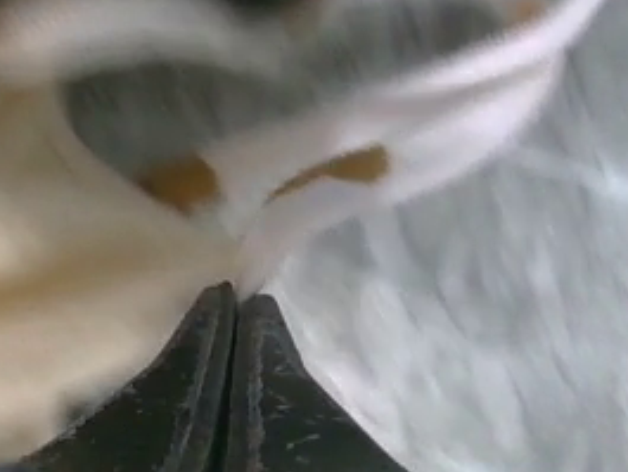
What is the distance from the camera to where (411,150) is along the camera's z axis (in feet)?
0.64

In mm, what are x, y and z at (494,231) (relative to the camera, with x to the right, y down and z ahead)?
(42, -1, 218)

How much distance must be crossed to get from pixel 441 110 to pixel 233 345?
0.293 feet

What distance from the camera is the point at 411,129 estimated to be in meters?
0.19

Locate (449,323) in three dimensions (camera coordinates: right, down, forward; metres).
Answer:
(0.032, 0.021, 0.225)

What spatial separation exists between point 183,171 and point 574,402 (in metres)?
0.11

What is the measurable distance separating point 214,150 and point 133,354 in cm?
9.1

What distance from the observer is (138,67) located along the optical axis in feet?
0.72

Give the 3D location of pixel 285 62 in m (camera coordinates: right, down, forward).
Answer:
(-0.007, -0.041, 0.216)

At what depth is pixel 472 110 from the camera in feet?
0.62

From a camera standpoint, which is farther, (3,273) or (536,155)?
(536,155)

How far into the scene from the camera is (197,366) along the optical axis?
0.11 m

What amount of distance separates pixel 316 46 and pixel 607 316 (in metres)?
0.09

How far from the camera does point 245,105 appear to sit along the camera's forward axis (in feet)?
0.72

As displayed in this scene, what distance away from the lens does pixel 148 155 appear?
8.88 inches

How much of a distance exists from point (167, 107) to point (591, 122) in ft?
0.32

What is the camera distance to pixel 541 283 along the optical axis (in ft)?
0.72

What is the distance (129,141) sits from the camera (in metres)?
0.23
